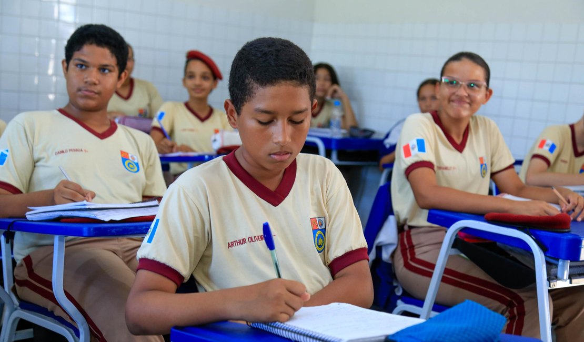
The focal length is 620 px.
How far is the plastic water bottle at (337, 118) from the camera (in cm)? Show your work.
Edge pixels: (336, 98), (335, 137)
Real size: about 31.8 cm
Size in pixels = sqrt((336 - 335)^2 + (137 - 98)^2) = 39 px
Distance from the camera = focal length * real size / size in pixels = 620 * 31.8 / 39 = 505.5 cm
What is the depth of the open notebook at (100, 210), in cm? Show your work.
Edge pixels: (26, 213), (158, 209)
Real size: about 37.3 cm
Size in pixels = sqrt((158 - 26)^2 + (213 - 209)^2) = 132 px
Distance from the camera = focal length * real size / size in pixels = 620 * 37.3 / 132 = 175.2 cm
